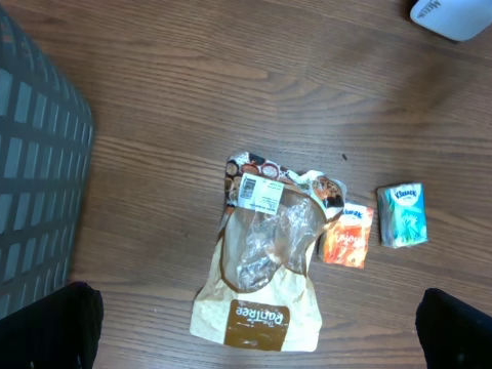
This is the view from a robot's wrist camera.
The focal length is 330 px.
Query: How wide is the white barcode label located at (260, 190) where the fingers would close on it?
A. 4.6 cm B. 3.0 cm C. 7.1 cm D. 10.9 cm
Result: A
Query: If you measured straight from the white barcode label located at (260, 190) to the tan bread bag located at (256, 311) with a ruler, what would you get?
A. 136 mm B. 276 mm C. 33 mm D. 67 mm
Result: A
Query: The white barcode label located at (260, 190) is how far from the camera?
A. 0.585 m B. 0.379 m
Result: B
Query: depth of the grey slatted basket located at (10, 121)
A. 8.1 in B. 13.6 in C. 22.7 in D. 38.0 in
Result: A
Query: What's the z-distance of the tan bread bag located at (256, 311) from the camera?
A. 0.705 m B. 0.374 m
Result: B
